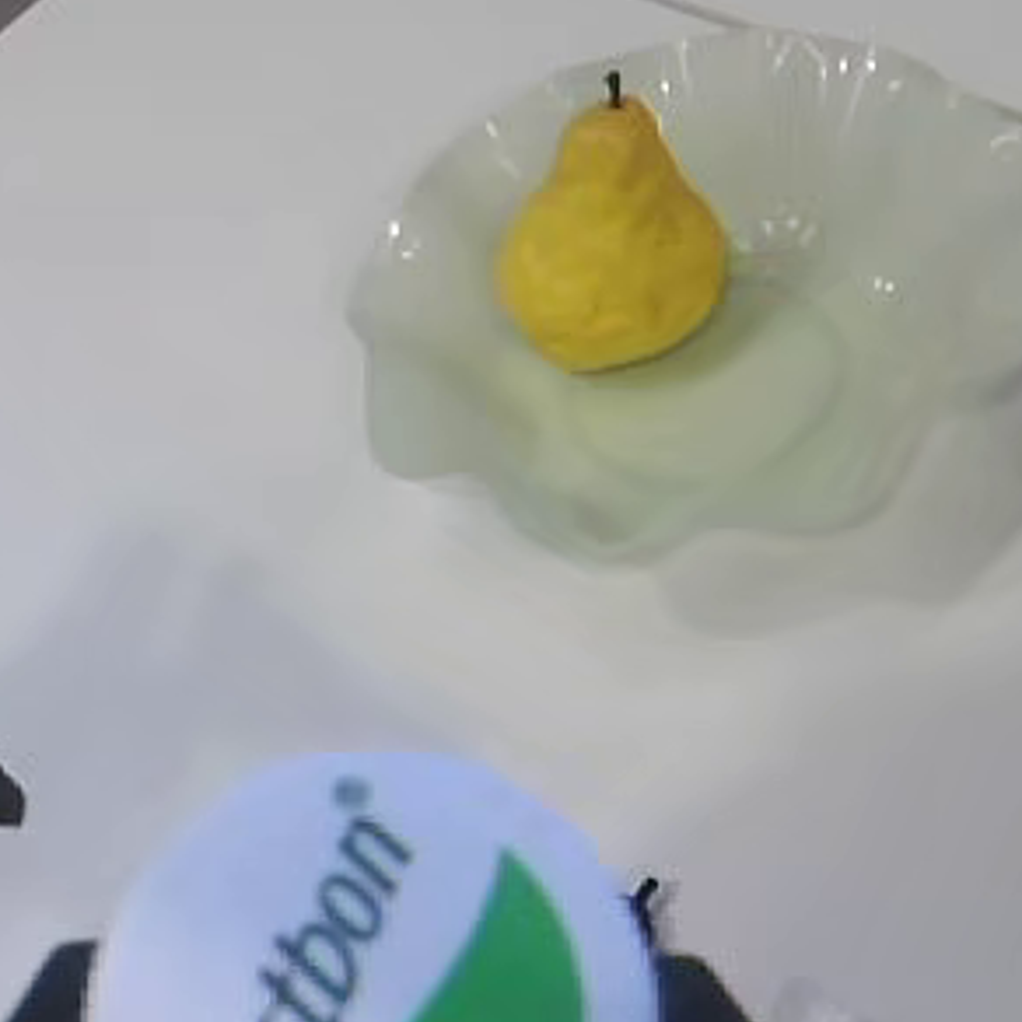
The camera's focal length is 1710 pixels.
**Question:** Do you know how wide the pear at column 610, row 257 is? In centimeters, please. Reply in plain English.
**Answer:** About 7.1 centimeters across.

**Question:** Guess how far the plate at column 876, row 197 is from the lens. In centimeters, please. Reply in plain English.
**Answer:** 58.2 centimeters, roughly.

